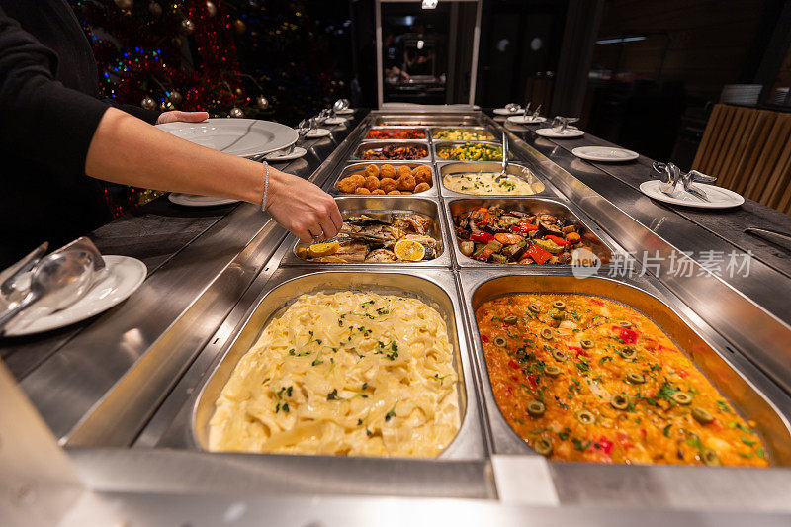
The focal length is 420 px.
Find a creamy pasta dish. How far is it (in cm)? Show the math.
Position in the image: (343, 381)
Edge pixels: (217, 402), (452, 363)
Size in pixels = √((452 − 217)² + (402 − 363)²) = 238 px
True size ≈ 29.4 cm
Depth = focal length × true size ÷ size in pixels = 420 × 29.4 ÷ 238 = 51.9 cm
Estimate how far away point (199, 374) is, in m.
0.49
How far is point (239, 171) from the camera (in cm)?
54.2
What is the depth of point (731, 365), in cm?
51.3
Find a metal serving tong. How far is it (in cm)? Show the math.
Position in the image: (683, 178)
Edge pixels: (654, 169), (716, 180)
Size in pixels = √((716 − 654)² + (180 − 169)²) = 63 px
True size ≈ 11.8 cm
Depth = focal length × true size ÷ size in pixels = 420 × 11.8 ÷ 63 = 78.7 cm
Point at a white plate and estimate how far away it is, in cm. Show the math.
Position in the image: (235, 135)
Edge pixels: (157, 127), (297, 138)
Size in pixels = √((297 − 157)² + (138 − 127)²) = 140 px
True size ≈ 25.0 cm
Depth = focal length × true size ÷ size in pixels = 420 × 25.0 ÷ 140 = 75.0 cm
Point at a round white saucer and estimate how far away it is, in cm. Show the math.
Position in the image: (691, 200)
Edge pixels: (640, 189), (744, 201)
Size in pixels = √((744 − 640)² + (201 − 189)²) = 105 px
True size ≈ 18.7 cm
Depth = focal length × true size ÷ size in pixels = 420 × 18.7 ÷ 105 = 74.8 cm
